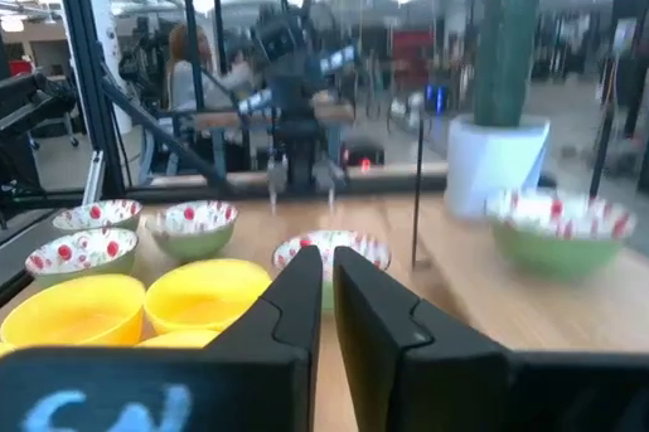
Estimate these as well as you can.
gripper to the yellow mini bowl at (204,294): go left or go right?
Left, that's it.
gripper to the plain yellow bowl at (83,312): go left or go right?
Left, that's it.
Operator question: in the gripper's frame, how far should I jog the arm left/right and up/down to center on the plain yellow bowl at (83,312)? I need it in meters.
It's 0.231 m left and 0.212 m down in the gripper's frame.
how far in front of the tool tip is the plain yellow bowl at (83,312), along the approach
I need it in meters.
Looks like 0.277 m.
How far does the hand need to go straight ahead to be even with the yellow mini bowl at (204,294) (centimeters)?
That'd be 30.1 cm.
